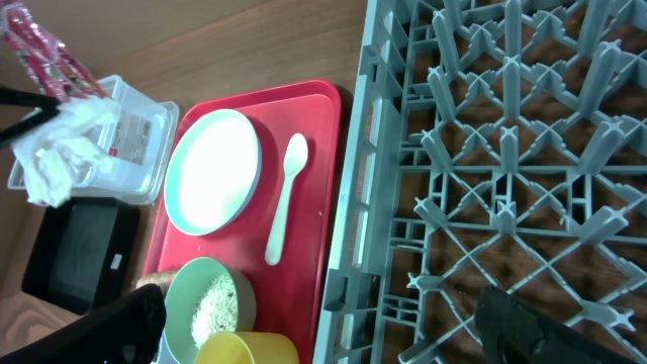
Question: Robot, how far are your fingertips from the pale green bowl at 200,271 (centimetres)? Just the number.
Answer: 34.6

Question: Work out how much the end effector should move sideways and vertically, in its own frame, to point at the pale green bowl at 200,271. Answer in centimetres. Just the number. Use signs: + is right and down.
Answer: (-14.8, 19.5)

